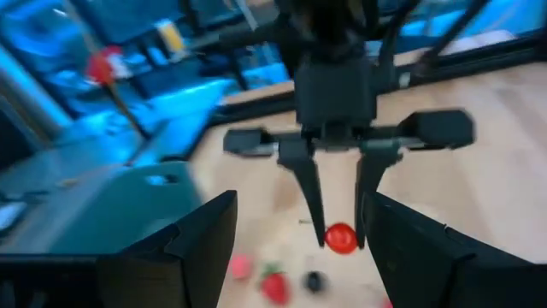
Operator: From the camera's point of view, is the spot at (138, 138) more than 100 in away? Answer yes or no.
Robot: Yes.
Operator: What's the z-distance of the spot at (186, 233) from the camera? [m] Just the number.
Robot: 0.071
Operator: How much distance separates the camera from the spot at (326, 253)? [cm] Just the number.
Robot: 35.8
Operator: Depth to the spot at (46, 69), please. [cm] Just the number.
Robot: 386.5
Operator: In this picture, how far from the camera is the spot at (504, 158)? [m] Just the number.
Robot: 0.372
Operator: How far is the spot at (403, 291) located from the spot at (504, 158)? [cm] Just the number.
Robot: 40.4
